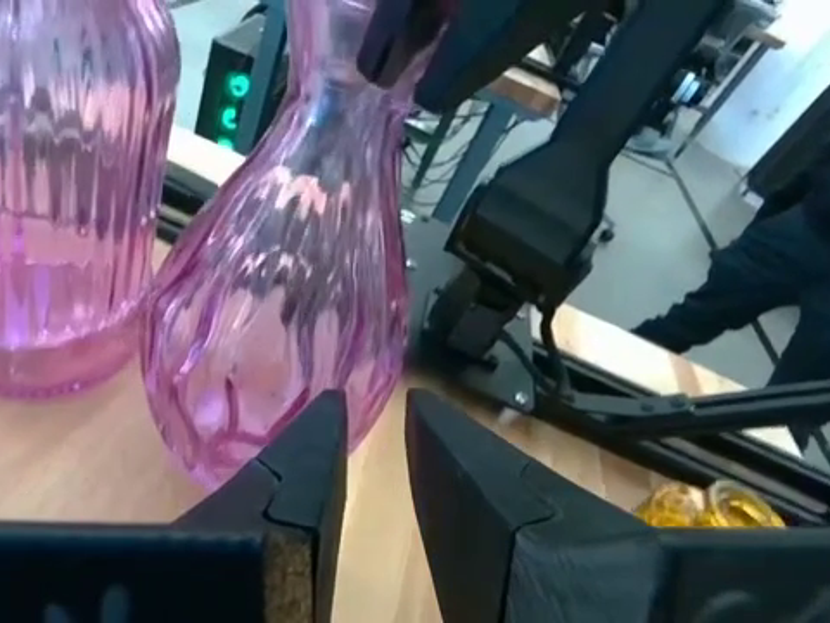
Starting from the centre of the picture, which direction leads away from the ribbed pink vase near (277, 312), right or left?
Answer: Right.
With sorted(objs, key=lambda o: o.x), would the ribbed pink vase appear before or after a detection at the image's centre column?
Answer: Before.
